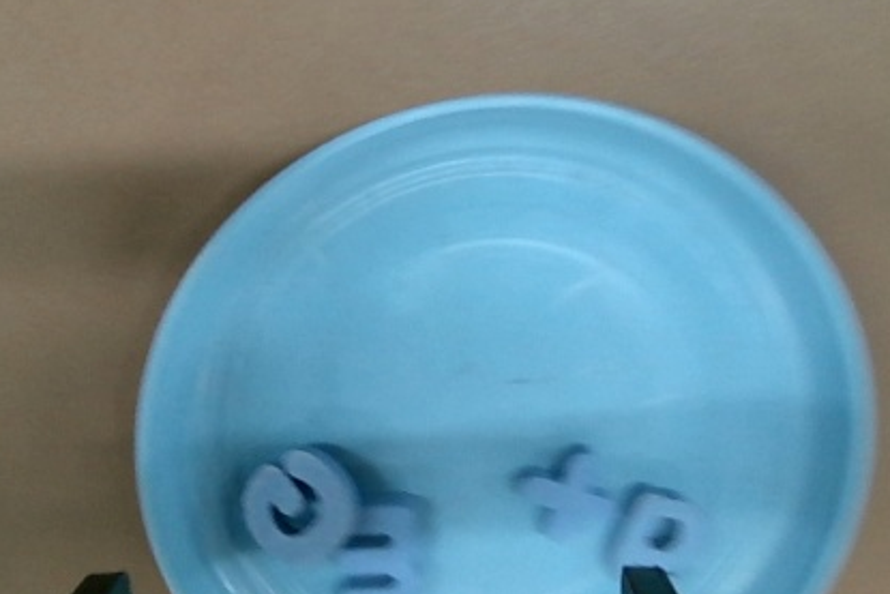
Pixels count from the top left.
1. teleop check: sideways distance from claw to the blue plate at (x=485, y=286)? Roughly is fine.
Right: 3 centimeters.
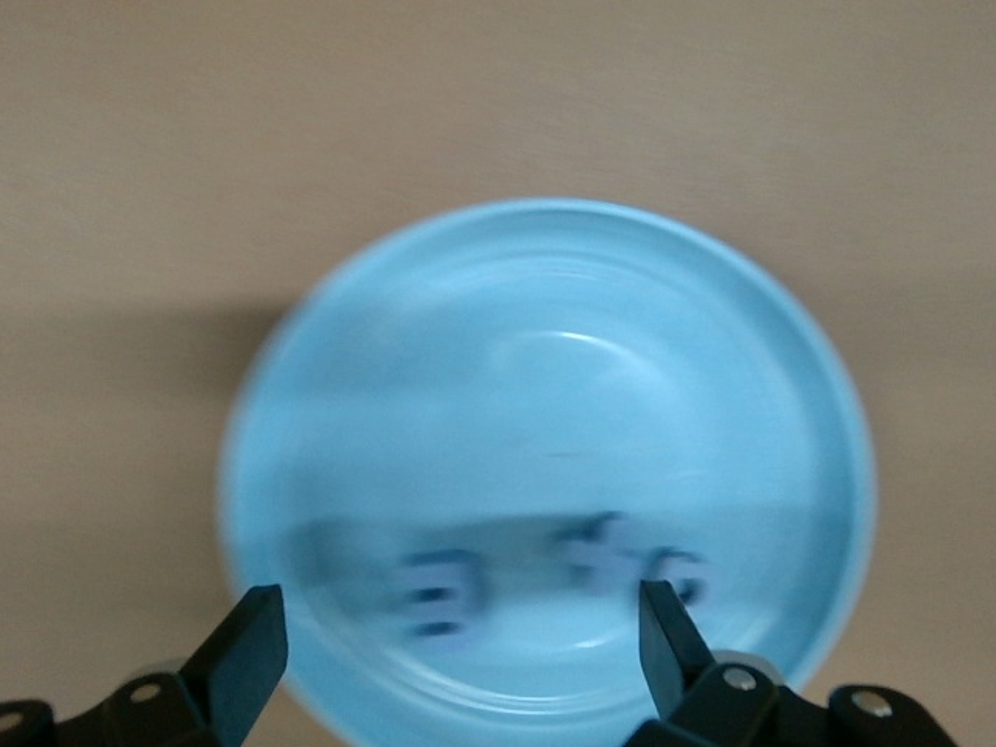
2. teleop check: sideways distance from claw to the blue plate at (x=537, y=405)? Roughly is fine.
Right: 2 centimeters.
